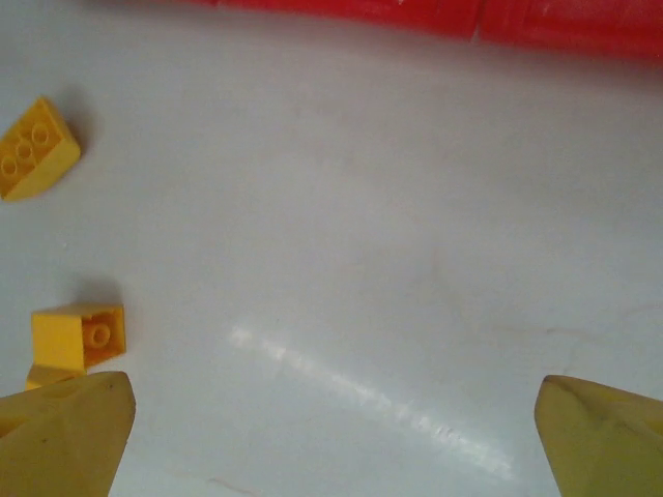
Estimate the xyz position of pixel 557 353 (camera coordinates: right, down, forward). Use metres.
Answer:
(0.105, 0.048, 0.185)

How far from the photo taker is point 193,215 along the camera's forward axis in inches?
9.28

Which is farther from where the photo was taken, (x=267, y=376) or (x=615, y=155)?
(x=267, y=376)

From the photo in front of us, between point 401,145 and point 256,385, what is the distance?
0.15m

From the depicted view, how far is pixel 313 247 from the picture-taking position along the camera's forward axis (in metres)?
0.22

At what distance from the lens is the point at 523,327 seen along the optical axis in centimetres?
18.8

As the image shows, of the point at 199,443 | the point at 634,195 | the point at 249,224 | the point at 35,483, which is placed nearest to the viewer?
the point at 35,483

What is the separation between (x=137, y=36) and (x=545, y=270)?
10.14 inches

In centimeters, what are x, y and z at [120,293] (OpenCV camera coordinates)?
(-13.2, 2.8, 25.5)

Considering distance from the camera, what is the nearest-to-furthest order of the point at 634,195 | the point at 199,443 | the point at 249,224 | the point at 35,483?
the point at 35,483
the point at 634,195
the point at 249,224
the point at 199,443

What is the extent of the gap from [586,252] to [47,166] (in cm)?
29.4

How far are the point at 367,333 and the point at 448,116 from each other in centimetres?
11.4

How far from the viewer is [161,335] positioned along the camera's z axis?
24.8cm

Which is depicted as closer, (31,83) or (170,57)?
(170,57)

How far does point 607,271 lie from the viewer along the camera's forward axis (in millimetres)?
177

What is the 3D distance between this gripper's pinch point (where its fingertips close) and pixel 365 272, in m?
0.12

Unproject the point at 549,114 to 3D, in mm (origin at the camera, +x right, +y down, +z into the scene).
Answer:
(98, -60, 179)

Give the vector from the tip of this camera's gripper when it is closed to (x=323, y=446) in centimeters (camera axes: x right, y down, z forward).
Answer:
(-0.5, 7.5, 12.8)

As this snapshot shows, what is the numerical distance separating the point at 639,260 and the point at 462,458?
0.403 ft

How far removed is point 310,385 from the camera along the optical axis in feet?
0.73

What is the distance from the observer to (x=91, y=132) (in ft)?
0.83

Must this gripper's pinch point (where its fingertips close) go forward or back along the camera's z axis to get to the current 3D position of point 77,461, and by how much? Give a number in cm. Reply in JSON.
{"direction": "back", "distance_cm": 1.8}

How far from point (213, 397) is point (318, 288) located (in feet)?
0.31

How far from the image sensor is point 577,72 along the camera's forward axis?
0.17 meters

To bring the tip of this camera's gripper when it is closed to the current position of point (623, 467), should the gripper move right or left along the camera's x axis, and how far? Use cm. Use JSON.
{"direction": "right", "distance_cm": 4.8}

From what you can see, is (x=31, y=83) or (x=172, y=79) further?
(x=31, y=83)

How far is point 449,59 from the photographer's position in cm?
19.0
